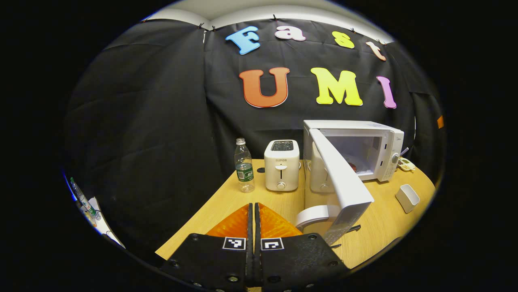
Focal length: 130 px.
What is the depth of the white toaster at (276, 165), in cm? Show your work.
Actual span ≈ 10.8 cm
Opposite edges: (264, 165), (299, 165)
Span in the image = 299 − 264 = 35 px
Depth = focal length × actual span / span in the image = 130 × 10.8 / 35 = 40.1 cm
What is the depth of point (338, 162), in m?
0.135
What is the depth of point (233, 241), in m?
0.061
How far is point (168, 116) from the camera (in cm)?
53.7
